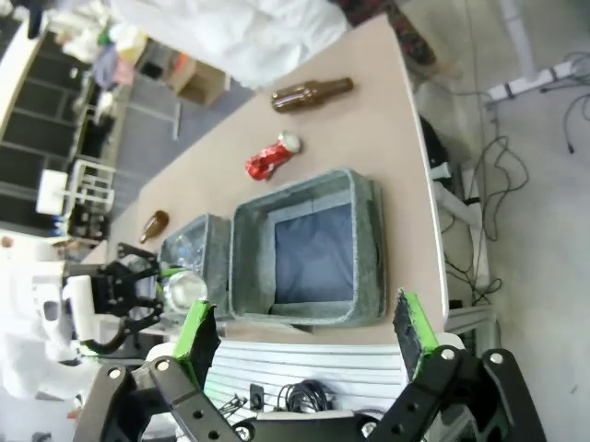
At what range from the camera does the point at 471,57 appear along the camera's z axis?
3.927ft

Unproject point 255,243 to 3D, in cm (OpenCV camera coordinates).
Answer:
(-8.1, 3.2, 67.7)

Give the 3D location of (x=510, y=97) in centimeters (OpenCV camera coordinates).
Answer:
(86.2, -52.5, 108.3)

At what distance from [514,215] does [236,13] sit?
3.652 feet

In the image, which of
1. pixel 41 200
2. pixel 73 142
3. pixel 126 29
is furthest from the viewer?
pixel 73 142

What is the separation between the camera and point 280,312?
2.009ft

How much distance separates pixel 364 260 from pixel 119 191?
16.872 ft

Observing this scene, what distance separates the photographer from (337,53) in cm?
63.2

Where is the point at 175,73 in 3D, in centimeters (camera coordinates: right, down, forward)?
(-115.9, -149.1, 286.4)

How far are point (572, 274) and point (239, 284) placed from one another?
107.1 cm

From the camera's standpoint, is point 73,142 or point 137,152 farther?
point 73,142

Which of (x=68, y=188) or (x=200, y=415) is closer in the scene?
(x=200, y=415)

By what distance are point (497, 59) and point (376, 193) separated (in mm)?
1139

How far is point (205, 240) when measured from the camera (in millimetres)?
679

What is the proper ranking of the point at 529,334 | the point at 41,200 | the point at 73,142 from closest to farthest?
the point at 529,334 < the point at 41,200 < the point at 73,142

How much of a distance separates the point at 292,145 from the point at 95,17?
19.118 ft

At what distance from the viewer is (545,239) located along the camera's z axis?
0.948 metres

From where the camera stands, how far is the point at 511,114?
108.1cm

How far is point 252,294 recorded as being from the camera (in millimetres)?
646

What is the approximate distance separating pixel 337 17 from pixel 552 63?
947 millimetres

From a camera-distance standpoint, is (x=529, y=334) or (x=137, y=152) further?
(x=137, y=152)

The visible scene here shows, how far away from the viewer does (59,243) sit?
4.409m

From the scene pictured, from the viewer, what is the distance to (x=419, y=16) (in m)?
1.384
